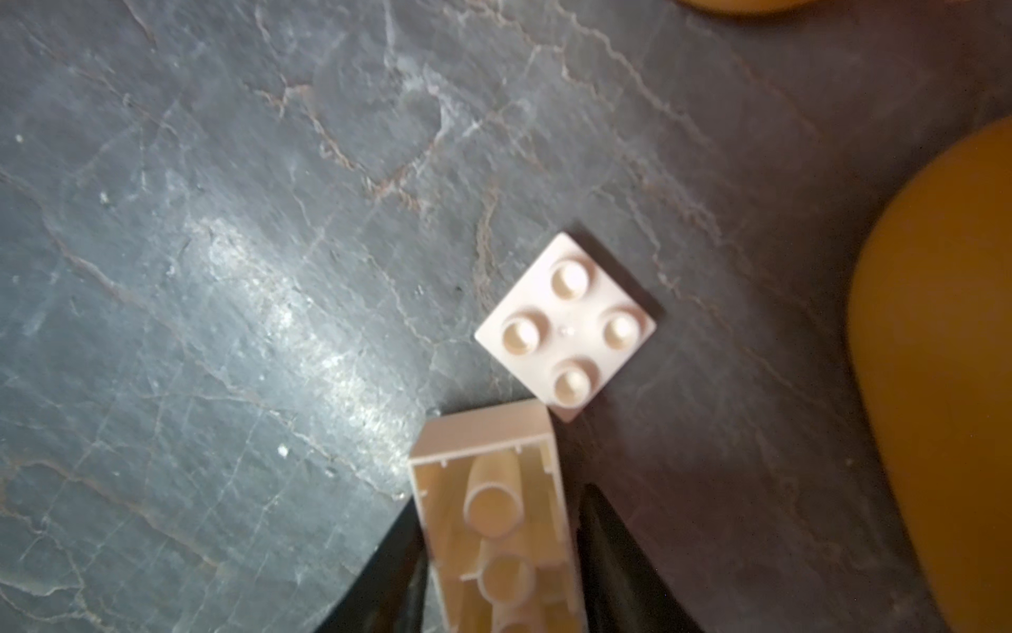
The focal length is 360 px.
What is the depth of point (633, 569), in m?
0.070
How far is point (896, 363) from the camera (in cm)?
7.6
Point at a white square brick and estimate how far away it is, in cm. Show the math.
Pixel: (567, 326)
Opposite edges: (517, 378), (610, 278)
Size in the image = √((610 - 517)² + (378 - 278)²) = 137 px
True size ≈ 3.2 cm
Distance = focal length × true size / size in the image = 360 × 3.2 / 137 = 8.4 cm
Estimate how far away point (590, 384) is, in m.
0.086
